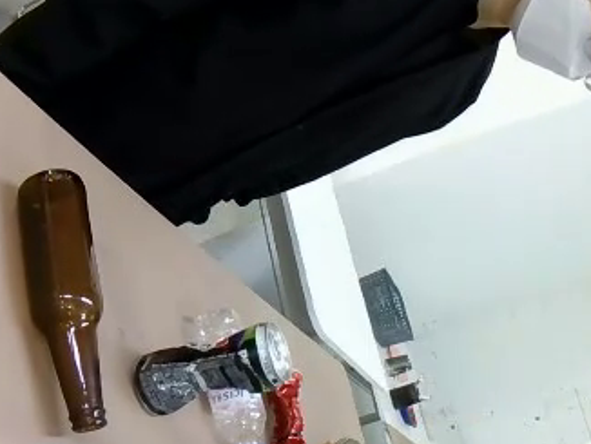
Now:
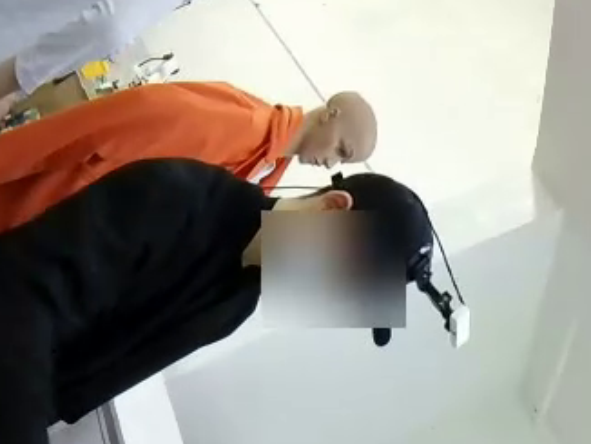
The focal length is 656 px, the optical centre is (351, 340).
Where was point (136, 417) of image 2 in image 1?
[309, 221]
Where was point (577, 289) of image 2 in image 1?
out of view
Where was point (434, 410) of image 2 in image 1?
out of view
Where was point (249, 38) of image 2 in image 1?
out of view
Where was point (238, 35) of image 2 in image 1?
out of view
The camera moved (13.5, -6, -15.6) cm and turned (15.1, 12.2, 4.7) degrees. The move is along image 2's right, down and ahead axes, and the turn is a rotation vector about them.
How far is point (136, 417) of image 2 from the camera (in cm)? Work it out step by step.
Same point in image 1: (309, 221)
Lens distortion: too large to triangulate
Estimated depth ≈ 170.4 cm
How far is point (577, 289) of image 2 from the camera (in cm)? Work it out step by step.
Same point in image 1: out of view, so can't triangulate
Estimated depth ≈ 282.8 cm
